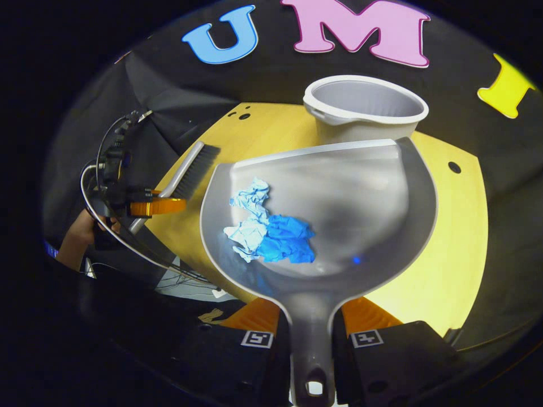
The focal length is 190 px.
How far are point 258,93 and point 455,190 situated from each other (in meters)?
0.75

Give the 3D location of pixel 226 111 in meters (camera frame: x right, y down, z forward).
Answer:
(-0.235, -0.485, 0.739)

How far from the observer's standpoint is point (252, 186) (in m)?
0.19

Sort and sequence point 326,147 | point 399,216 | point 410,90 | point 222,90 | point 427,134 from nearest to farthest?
point 399,216
point 326,147
point 410,90
point 427,134
point 222,90

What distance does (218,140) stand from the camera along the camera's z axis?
592 millimetres

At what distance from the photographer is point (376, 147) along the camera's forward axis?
0.482 feet

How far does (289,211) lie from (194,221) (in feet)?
1.09

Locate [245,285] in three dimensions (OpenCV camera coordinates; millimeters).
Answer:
(-22, 68, 121)

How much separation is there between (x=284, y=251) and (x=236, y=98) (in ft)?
2.50

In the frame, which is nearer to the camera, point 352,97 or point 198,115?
point 352,97

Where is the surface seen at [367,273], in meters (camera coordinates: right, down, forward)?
(0.070, 0.061, 0.112)

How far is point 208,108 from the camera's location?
2.335 ft

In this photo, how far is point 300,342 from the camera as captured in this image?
0.236 feet

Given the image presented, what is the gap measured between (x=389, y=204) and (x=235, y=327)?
0.16 metres

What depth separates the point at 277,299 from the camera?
10.7cm

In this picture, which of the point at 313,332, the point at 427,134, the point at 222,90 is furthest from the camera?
the point at 222,90

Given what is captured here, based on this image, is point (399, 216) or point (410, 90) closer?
point (399, 216)

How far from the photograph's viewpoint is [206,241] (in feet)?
0.48

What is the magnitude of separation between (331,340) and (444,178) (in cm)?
49.6

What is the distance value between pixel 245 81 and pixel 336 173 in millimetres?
621

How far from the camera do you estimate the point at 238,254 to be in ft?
0.53

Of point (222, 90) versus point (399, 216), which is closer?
point (399, 216)

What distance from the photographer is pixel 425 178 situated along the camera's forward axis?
0.342ft
